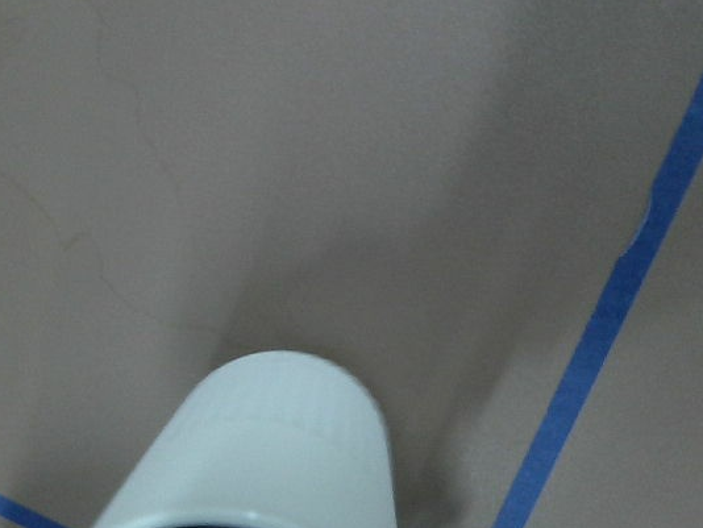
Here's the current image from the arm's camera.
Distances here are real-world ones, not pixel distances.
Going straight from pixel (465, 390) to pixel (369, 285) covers 5 centimeters.
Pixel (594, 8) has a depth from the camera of 18 centimeters.
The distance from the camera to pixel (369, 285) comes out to 21 centimeters.
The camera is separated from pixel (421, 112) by 20 centimeters.
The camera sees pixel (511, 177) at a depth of 20 centimeters.
